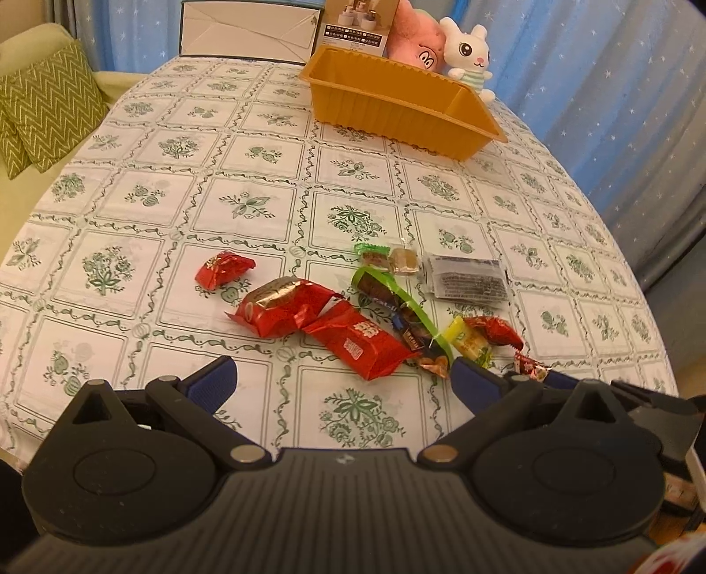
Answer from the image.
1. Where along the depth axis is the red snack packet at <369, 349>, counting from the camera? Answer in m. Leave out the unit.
0.195
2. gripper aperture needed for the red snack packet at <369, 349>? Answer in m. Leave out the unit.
0.031
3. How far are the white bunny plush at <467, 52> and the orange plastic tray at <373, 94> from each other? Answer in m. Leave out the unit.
0.365
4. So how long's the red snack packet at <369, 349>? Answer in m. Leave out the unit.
0.059
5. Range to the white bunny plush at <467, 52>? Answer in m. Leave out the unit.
0.513
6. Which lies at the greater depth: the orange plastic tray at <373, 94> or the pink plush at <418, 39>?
pink plush
